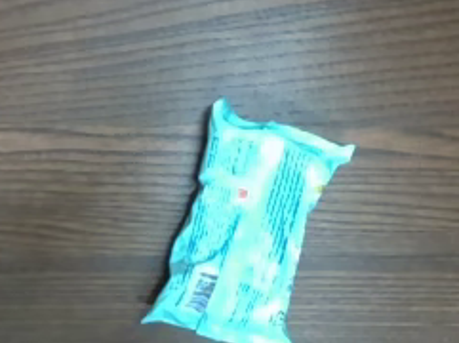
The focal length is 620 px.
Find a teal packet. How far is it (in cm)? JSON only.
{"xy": [269, 164], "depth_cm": 32.6}
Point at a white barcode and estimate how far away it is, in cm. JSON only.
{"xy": [204, 284], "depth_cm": 32.9}
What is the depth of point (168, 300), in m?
0.33
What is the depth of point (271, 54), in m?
0.35
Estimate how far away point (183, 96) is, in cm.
34.9
